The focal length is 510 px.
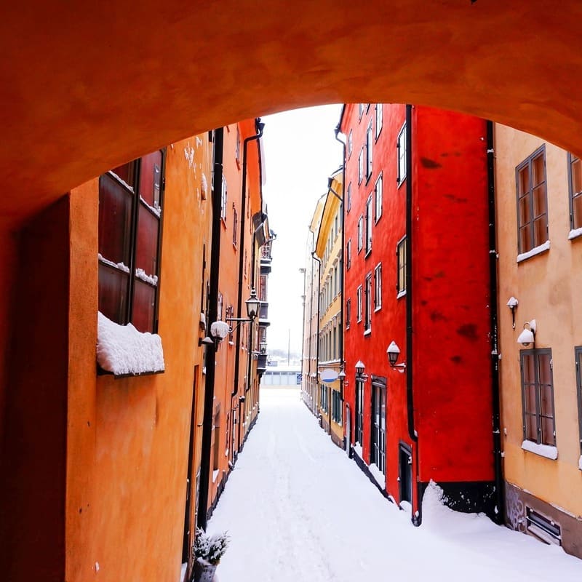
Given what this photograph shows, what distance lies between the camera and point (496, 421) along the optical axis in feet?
33.2

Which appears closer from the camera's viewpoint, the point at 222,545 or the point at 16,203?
the point at 16,203

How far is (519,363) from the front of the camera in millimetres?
9336

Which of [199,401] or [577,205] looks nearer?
[577,205]

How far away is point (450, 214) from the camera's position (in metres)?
10.7

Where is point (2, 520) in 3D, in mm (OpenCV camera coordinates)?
(-1378, 1096, 2445)

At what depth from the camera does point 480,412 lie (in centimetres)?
1019

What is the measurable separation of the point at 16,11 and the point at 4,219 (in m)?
1.08

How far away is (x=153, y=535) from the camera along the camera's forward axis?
14.6 feet

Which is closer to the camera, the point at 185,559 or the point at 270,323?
the point at 185,559

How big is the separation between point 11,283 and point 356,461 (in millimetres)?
16434

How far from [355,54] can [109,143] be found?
4.06 feet

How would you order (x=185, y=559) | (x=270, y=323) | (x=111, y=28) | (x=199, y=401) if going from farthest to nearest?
1. (x=270, y=323)
2. (x=199, y=401)
3. (x=185, y=559)
4. (x=111, y=28)

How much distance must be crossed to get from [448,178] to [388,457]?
22.4ft

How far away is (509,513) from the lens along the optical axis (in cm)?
950

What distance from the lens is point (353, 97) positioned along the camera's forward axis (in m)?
2.89

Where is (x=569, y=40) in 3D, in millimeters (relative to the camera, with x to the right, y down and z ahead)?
(1229, -1107, 2262)

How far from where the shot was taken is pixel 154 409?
14.4ft

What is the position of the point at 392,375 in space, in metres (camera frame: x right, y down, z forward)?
(2.48, 2.07, 12.49)

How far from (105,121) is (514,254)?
8901 mm

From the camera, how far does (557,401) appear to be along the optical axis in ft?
25.7

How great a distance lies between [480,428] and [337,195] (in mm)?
16753

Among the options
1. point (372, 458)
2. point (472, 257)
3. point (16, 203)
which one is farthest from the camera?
point (372, 458)
